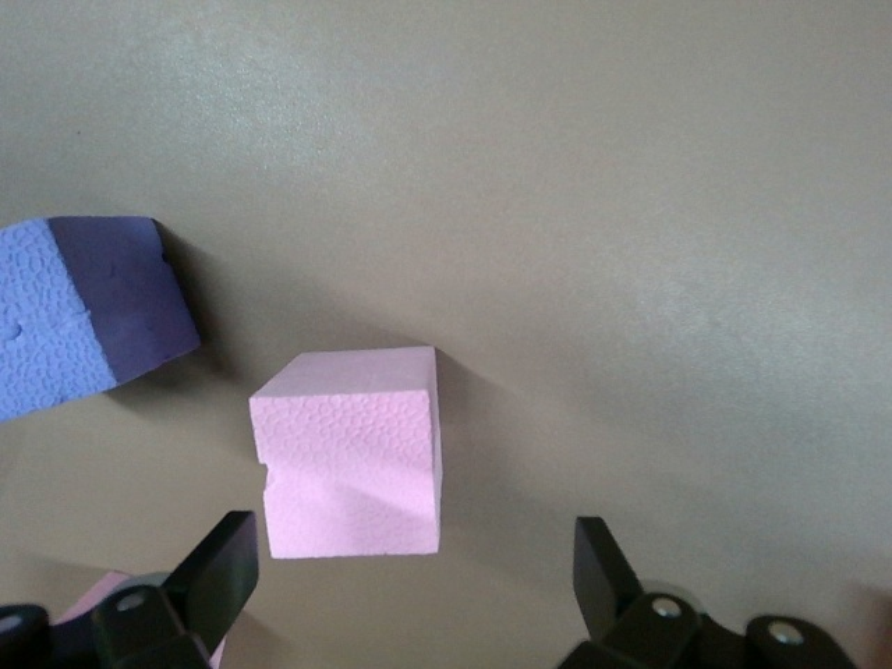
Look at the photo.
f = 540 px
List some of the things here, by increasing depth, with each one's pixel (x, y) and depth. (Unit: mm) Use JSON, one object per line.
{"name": "blue foam cube", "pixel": [88, 305], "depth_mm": 177}
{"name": "pink foam cube", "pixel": [349, 442], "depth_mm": 180}
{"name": "pink foam cube", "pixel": [110, 583], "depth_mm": 256}

